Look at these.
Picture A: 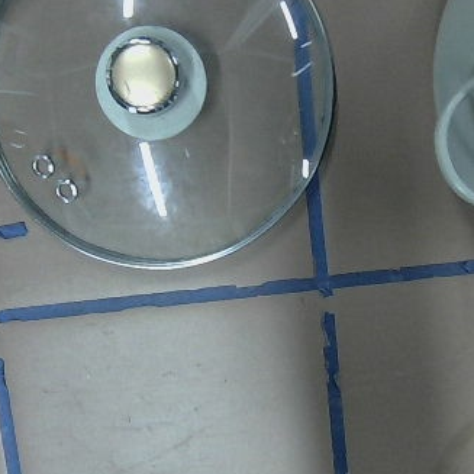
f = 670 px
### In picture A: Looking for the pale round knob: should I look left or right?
left

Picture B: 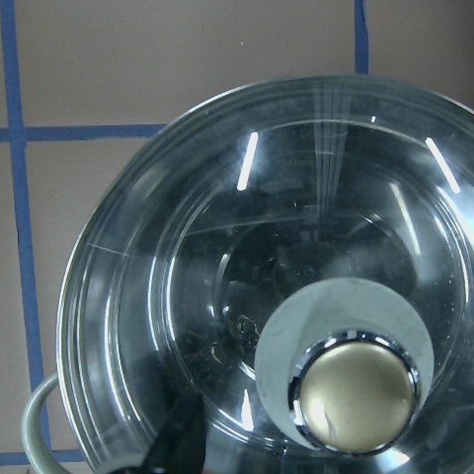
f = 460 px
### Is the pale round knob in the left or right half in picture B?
right

